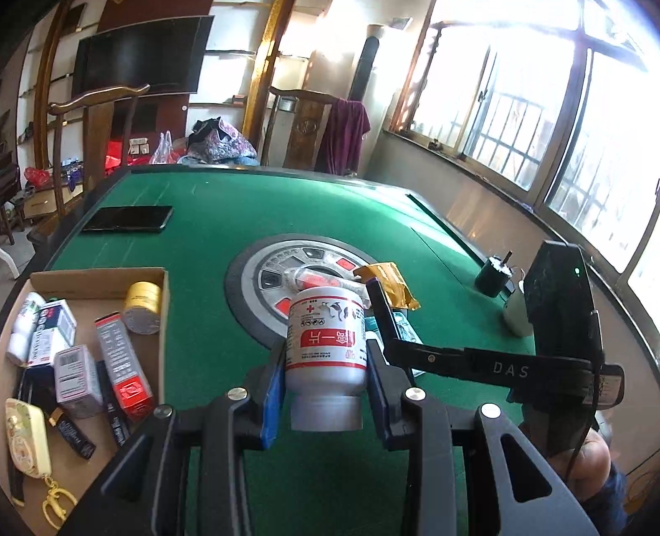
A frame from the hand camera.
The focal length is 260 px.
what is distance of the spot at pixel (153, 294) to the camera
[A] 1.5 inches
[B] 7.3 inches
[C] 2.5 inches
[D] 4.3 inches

B

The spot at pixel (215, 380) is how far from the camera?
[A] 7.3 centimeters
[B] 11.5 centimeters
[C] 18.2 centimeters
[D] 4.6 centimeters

C

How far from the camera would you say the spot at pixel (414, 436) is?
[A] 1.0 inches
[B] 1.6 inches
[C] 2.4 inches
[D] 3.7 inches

C

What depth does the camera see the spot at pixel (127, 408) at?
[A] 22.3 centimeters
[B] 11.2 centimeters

B

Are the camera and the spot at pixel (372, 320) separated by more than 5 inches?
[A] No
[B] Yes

B

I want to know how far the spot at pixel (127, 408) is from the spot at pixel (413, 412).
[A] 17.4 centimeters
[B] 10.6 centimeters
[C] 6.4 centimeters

A

